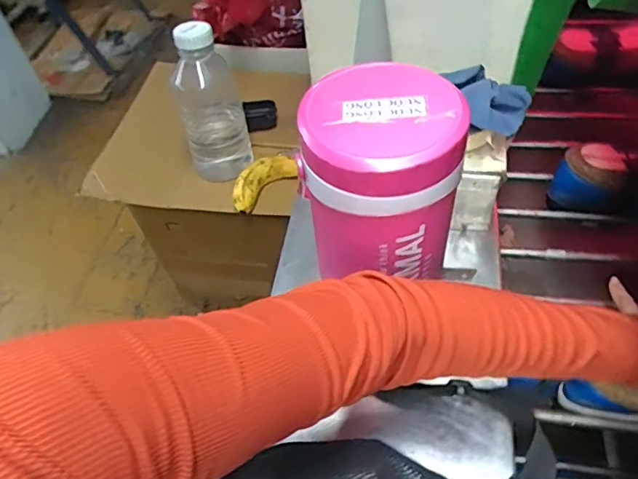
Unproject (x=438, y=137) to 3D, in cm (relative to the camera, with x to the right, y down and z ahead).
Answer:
(7.8, -6.6, 33.9)

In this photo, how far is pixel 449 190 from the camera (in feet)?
1.209

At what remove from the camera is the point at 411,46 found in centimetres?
58.5

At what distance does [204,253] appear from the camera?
90.6cm

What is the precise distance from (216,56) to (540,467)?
64.3 centimetres

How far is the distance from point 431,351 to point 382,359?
0.169 feet

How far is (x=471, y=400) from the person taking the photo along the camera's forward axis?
46.0 centimetres

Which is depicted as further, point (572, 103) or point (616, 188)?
point (572, 103)

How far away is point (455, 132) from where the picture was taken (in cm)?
34.0

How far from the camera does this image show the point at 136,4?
2441mm

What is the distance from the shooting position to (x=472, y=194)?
21.31 inches

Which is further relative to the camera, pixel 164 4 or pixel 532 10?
pixel 164 4

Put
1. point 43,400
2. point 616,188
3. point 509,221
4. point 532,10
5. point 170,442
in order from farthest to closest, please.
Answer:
1. point 509,221
2. point 616,188
3. point 532,10
4. point 170,442
5. point 43,400

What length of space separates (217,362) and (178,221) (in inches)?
24.31

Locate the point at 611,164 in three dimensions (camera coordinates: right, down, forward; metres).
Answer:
(0.338, -0.086, 0.602)

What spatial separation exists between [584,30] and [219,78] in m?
0.550

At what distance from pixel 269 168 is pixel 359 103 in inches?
16.43

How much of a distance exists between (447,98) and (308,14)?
0.897 feet

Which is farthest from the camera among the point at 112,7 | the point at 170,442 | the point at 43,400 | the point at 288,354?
the point at 112,7

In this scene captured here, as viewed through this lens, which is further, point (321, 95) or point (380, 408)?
point (380, 408)

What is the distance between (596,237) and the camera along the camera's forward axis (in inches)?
29.74

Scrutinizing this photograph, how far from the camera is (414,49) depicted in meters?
0.590

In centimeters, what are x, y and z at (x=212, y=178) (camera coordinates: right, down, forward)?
(-16.5, -9.4, 81.0)
